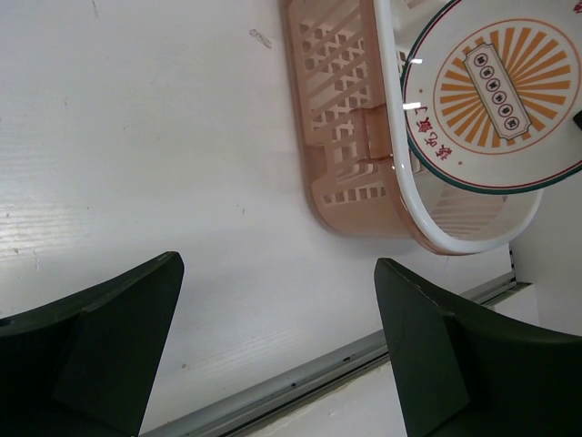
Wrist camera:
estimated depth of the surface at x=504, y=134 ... 0.336 m
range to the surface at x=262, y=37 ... 0.417 m
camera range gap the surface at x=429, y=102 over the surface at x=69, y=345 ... 0.276 m
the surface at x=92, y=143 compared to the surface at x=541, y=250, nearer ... the surface at x=92, y=143
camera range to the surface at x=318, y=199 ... 0.415 m
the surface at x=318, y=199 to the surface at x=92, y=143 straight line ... 0.235 m
